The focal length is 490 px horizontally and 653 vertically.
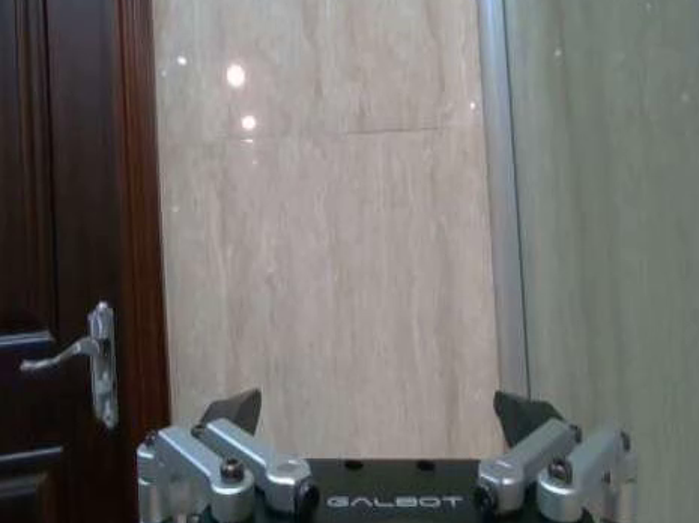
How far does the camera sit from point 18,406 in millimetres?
749

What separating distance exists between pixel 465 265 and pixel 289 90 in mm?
333

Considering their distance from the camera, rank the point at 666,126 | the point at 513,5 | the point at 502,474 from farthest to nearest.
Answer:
the point at 513,5 → the point at 666,126 → the point at 502,474

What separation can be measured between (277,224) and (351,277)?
123 mm

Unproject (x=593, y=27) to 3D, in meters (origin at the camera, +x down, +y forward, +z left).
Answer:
(-0.212, 0.579, -0.295)

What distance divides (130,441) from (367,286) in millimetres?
368

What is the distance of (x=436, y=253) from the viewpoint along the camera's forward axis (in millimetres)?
748

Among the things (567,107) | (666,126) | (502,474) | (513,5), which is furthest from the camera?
(513,5)

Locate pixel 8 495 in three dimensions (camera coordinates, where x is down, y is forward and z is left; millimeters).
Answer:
(264, 746, 514)

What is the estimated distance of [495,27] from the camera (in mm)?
742

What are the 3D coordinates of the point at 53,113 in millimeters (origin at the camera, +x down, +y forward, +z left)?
(-174, 763, 462)

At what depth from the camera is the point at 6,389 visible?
74.7cm

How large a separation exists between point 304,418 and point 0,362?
0.468m

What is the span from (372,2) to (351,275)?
319mm

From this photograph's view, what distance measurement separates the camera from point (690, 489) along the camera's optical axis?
1.530 ft

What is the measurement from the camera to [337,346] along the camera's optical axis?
2.381ft

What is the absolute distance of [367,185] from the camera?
2.419 feet

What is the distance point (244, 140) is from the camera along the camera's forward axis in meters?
0.715

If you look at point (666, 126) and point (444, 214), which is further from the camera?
point (444, 214)

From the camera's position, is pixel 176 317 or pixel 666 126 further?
pixel 176 317

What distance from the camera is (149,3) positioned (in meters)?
0.684

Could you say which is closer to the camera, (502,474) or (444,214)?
(502,474)

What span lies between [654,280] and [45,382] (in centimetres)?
82.9
